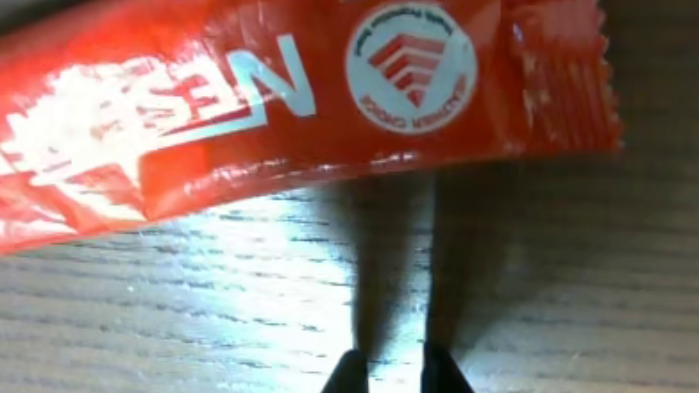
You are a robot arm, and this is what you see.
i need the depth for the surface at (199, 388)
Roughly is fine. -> 0.11 metres
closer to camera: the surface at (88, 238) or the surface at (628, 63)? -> The surface at (628, 63)
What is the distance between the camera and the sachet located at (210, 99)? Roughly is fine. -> 0.07 metres
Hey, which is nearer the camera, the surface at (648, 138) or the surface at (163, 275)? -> The surface at (648, 138)
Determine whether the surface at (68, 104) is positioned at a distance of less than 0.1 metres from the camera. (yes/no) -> Yes
